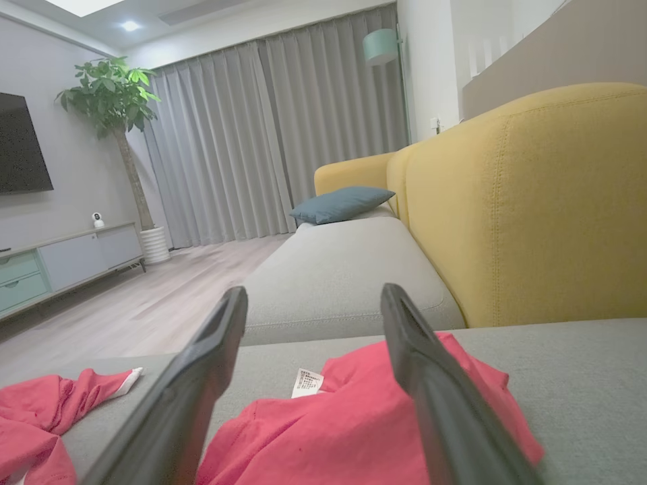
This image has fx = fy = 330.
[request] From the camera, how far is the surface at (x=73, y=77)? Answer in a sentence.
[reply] From the viewpoint of this photo, the surface at (x=73, y=77) is 10.0 ft away.
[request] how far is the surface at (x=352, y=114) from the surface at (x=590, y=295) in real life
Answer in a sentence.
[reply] The vector from the surface at (x=590, y=295) to the surface at (x=352, y=114) has a length of 11.4 ft.
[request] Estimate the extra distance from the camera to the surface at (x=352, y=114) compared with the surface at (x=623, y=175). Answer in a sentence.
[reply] Seen from the camera, the surface at (x=352, y=114) lies further off than the surface at (x=623, y=175) by about 10.4 ft.
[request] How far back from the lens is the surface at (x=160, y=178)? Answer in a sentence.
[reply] The camera sees the surface at (x=160, y=178) at a depth of 13.3 ft.
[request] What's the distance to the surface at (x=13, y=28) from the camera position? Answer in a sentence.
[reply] Measured from the camera, the surface at (x=13, y=28) is 8.3 ft away.
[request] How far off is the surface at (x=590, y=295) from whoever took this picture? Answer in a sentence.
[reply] In camera coordinates, the surface at (x=590, y=295) has a depth of 1.7 ft.
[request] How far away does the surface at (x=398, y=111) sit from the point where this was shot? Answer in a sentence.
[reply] In this image, the depth of the surface at (x=398, y=111) is roughly 11.8 ft.
